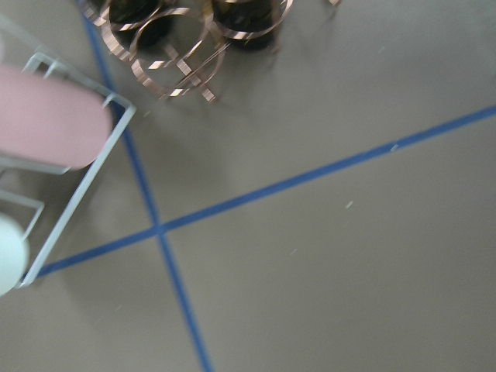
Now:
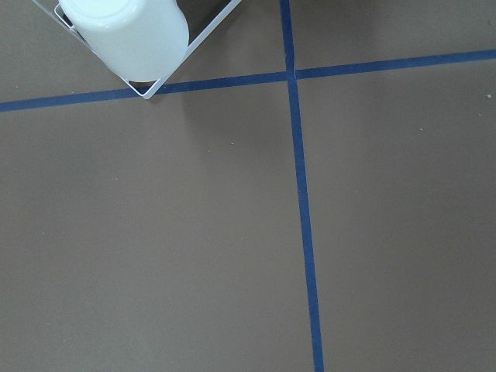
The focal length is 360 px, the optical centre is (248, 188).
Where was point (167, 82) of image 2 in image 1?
[45, 263]
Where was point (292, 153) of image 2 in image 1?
[176, 303]
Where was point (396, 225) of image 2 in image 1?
[292, 352]
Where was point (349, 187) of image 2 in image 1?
[238, 324]
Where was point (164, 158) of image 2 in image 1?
[56, 338]
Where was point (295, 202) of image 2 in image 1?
[190, 352]
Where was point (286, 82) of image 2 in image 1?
[156, 237]
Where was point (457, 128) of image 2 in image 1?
[325, 242]
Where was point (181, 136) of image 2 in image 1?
[68, 313]
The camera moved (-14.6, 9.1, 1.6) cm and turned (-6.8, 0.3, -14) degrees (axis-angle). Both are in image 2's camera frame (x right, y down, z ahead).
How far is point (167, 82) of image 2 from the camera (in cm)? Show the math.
In image 1: (45, 263)
Lens distortion: small
Corrected for the turn = (45, 263) rotated by (6.8, -0.3, 14) degrees = (38, 169)
Parallax in x = 38 - 167 = -129 px
Pixels from centre = 38 - 248 = -210 px
Depth = (focal length × move right - pixels from centre × move ahead) / parallax = (360 × (-14.6) - (-210) × 1.6) / (-129) = (-5256 - (-336)) / (-129) = -4920 / (-129) = 38.1 cm
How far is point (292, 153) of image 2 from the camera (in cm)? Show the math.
In image 1: (176, 303)
Lens distortion: small
Corrected for the turn = (176, 303) rotated by (6.8, -0.3, 14) degrees = (156, 238)
Parallax in x = 156 - 292 = -136 px
Pixels from centre = 156 - 248 = -92 px
Depth = (focal length × move right - pixels from centre × move ahead) / parallax = (360 × (-14.6) - (-92) × 1.6) / (-136) = (-5256 - (-147.2)) / (-136) = -5108.8 / (-136) = 37.6 cm
